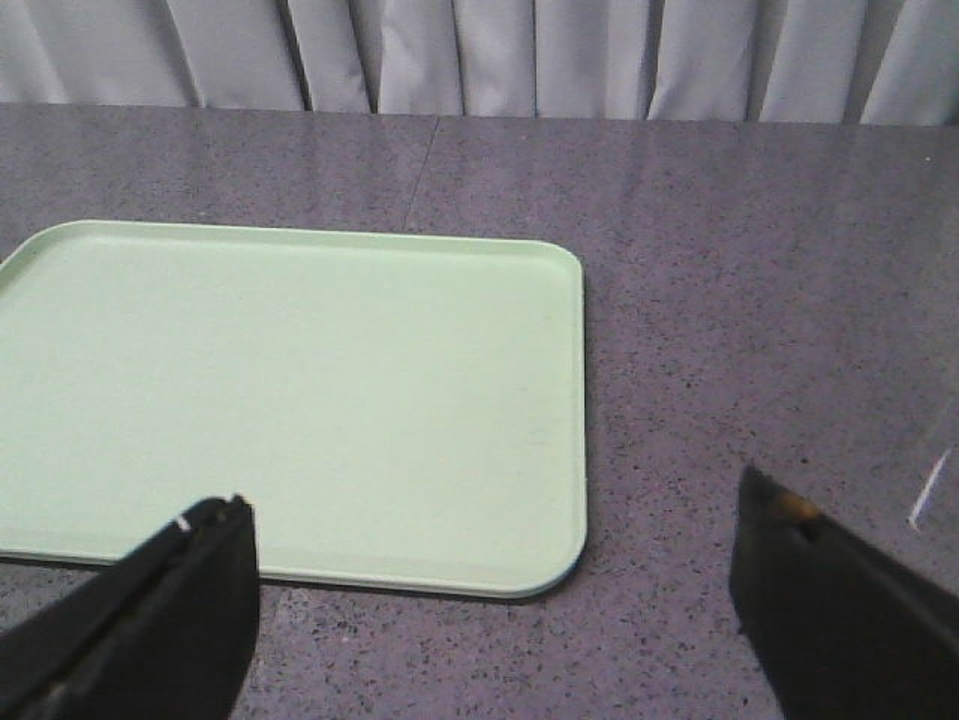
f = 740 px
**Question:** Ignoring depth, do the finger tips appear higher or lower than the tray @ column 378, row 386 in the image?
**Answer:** Lower

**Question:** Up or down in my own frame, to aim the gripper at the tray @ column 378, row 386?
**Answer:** Down

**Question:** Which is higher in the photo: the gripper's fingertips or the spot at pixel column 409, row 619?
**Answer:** The gripper's fingertips

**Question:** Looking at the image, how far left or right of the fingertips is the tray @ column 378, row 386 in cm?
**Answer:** Left by 5.7 centimeters

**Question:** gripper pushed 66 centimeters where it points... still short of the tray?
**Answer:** No

